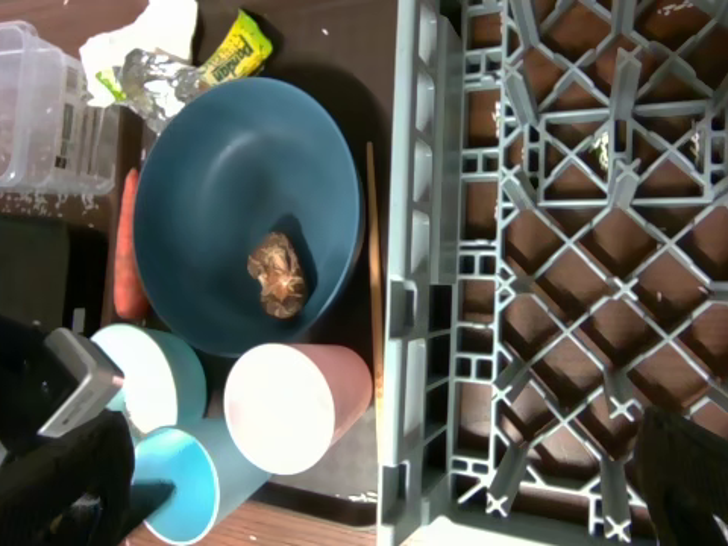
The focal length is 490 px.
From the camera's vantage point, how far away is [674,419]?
3.19 inches

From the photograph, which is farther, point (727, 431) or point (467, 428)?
point (467, 428)

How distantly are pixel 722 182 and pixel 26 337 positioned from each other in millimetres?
374

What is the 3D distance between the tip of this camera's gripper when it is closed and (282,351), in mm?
207

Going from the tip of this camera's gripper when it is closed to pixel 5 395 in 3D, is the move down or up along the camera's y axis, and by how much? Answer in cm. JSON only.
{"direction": "down", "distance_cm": 2.6}

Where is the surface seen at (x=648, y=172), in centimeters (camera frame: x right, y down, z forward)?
(16.4, -5.8, 27.5)

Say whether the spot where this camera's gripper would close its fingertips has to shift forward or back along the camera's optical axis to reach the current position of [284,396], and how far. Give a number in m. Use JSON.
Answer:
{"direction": "forward", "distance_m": 0.200}

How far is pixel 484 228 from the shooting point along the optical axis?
0.33m

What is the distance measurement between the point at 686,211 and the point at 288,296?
0.876ft

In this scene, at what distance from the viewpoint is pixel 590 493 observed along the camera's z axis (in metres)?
0.29

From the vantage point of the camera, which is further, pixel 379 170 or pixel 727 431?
pixel 379 170

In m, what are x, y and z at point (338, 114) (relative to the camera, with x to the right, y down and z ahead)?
(-0.019, -0.122, 0.380)

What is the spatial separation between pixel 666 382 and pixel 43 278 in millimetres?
566

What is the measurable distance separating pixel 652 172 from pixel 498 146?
0.09 m

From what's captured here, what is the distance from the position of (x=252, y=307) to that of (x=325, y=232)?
0.290 ft

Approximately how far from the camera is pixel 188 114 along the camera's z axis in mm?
384

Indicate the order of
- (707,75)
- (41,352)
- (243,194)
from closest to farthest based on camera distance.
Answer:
(41,352) < (707,75) < (243,194)

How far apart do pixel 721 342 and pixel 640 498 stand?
9.29 inches

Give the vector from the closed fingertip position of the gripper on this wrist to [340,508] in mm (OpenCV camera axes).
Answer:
(-21, 141, 272)

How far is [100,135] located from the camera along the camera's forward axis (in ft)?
1.50

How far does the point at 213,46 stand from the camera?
0.43 m

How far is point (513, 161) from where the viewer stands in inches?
12.47

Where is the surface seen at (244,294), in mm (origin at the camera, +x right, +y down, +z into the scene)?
(-97, 18, 408)

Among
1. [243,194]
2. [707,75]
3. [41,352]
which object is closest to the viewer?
[41,352]

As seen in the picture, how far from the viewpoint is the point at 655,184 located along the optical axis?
280mm

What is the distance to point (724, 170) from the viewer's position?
0.857 feet
